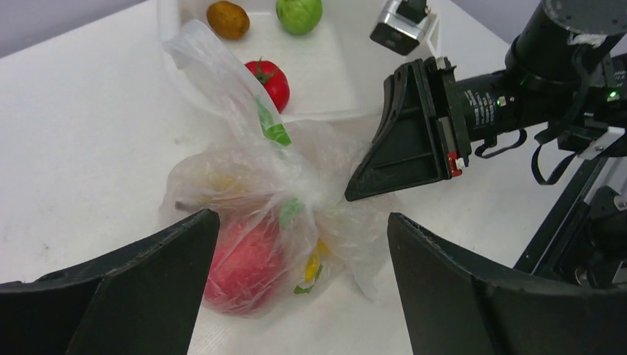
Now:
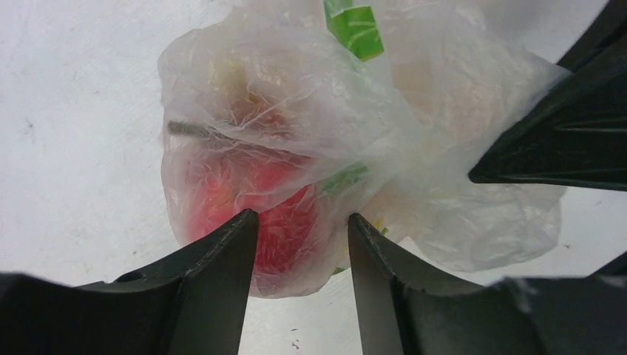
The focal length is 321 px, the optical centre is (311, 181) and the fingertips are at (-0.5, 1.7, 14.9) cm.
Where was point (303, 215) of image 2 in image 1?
[270, 234]
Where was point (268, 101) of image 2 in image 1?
[239, 175]
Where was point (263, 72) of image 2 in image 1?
[237, 160]
